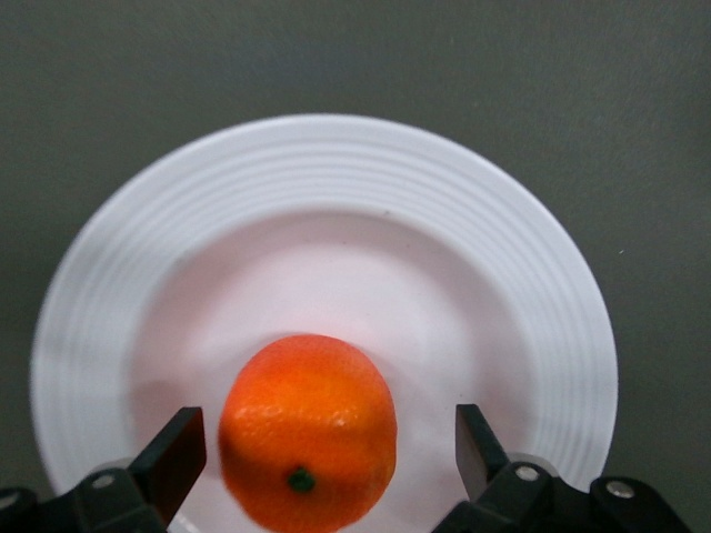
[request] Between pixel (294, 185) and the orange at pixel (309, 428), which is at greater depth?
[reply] pixel (294, 185)
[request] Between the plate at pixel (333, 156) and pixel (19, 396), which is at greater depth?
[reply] pixel (19, 396)
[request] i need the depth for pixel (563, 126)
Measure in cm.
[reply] 17.0 cm
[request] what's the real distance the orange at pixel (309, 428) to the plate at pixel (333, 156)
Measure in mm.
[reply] 93 mm
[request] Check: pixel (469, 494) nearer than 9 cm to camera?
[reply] no
